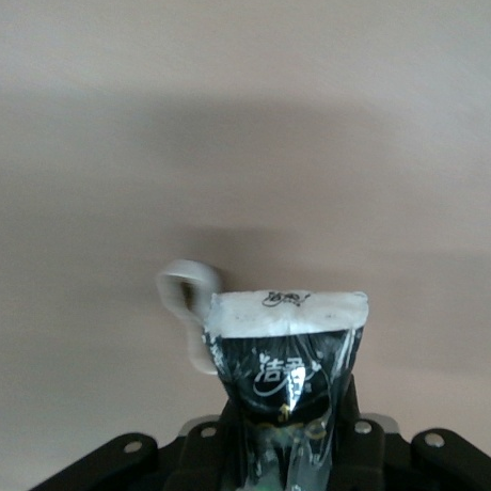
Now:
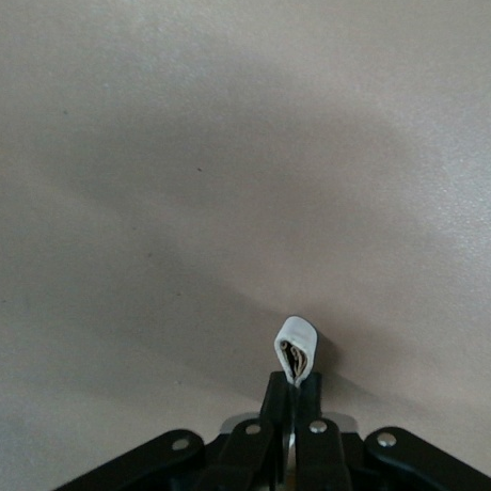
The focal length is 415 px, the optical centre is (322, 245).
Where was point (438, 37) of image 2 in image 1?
[164, 55]
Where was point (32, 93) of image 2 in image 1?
out of view
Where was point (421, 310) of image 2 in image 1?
[240, 226]
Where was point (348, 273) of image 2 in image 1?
[187, 221]
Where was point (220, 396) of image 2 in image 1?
[154, 326]
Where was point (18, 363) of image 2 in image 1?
[34, 351]
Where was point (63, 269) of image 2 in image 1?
[30, 284]
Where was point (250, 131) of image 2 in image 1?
[89, 158]
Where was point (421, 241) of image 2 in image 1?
[218, 184]
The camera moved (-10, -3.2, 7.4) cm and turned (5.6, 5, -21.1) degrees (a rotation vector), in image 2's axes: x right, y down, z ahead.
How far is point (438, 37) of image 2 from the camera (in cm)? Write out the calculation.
In image 1: (164, 55)
Lens distortion: small
With the camera's turn undone = (164, 55) rotated by (-5.6, -5, 21.1) degrees = (202, 48)
Shift in x = 202 − 438 = -236 px
Pixels from centre = 202 − 322 = -120 px
Depth = (focal length × move right − pixels from centre × move ahead) ÷ shift = (415 × (-10) − (-120) × 7.4) ÷ (-236) = (-4150 − (-888)) ÷ (-236) = -3262 ÷ (-236) = 13.8 cm
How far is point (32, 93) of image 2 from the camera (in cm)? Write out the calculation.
In image 1: out of view, so can't triangulate
Estimated depth ≈ 15.1 cm
